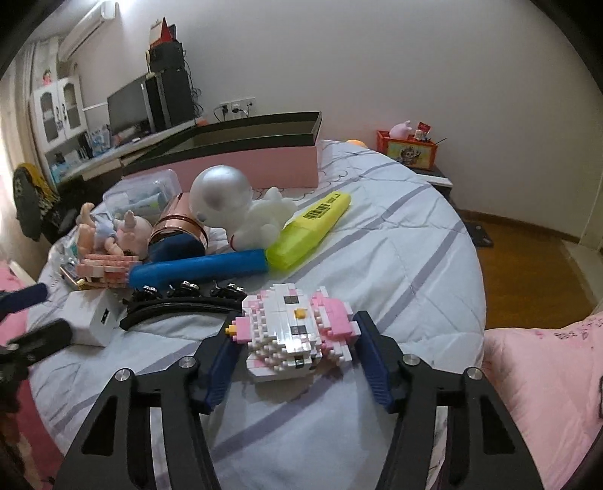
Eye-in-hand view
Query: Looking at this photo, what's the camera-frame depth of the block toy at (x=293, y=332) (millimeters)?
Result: 89 mm
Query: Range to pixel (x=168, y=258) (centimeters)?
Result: 14 cm
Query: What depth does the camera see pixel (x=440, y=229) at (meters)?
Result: 0.17 m
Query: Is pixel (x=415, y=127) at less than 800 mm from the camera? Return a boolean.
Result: false
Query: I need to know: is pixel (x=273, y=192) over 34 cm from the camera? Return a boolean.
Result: false
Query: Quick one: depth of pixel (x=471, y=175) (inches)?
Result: 47 in
